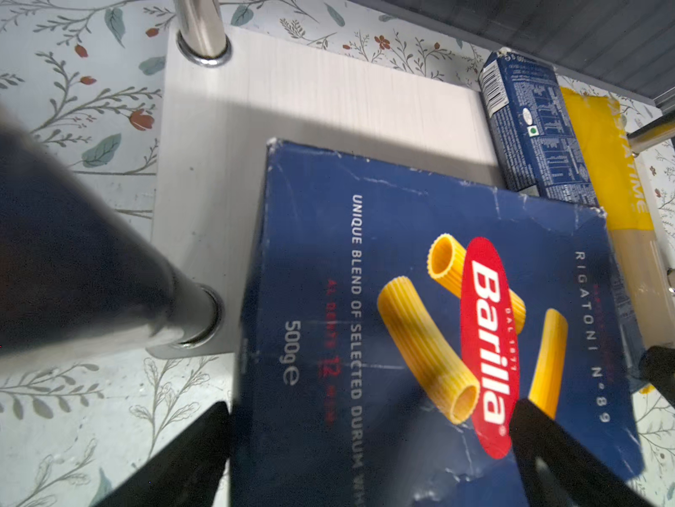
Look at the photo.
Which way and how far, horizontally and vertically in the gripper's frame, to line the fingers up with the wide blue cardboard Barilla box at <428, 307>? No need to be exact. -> 2 cm right, 2 cm up
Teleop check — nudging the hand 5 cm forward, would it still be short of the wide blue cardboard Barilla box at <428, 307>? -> no
